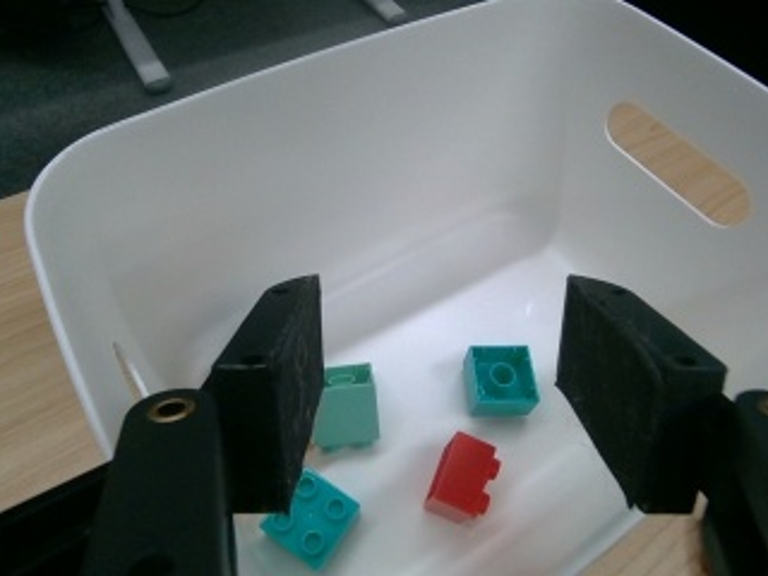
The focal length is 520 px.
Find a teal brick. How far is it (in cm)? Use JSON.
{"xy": [502, 392], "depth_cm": 26.0}
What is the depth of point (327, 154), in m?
0.236
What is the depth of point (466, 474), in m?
0.236
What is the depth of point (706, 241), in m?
0.251
